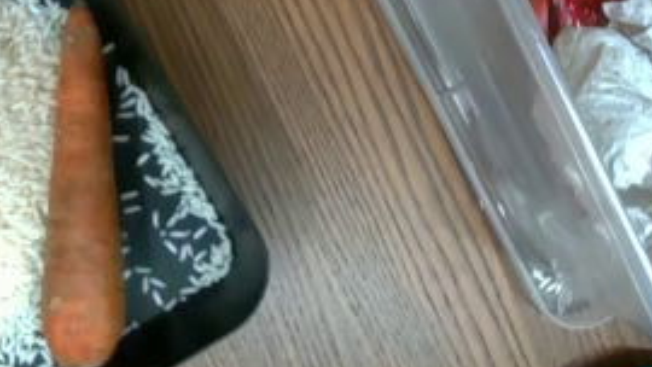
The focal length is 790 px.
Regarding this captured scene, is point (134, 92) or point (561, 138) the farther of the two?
point (134, 92)

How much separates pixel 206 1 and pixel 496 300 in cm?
16.9

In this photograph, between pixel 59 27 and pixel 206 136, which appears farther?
pixel 206 136

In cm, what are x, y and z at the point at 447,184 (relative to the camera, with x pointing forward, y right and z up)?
(32.2, 5.0, -0.1)

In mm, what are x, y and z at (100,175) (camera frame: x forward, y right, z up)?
(274, -78, 3)

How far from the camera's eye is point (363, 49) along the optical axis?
1.018ft

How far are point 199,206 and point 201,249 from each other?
0.017 meters

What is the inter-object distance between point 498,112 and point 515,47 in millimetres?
93

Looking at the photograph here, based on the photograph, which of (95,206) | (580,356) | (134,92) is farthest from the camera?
(580,356)

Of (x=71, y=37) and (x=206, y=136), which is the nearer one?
(x=71, y=37)

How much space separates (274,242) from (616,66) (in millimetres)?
142

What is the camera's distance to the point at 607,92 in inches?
10.08

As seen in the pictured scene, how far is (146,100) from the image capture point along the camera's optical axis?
0.962 ft

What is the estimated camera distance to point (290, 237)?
311 mm

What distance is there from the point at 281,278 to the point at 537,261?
4.30 inches

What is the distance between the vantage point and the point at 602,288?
0.329 m

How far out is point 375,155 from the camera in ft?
1.032

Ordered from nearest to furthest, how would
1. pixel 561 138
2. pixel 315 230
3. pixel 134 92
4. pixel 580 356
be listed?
pixel 561 138
pixel 134 92
pixel 315 230
pixel 580 356

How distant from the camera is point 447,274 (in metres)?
0.325

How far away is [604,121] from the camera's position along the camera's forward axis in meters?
0.254

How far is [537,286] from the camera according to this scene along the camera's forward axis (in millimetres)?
331

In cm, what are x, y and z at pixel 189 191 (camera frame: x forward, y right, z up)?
(29.9, -5.1, -0.3)

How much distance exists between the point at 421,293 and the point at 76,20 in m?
0.169
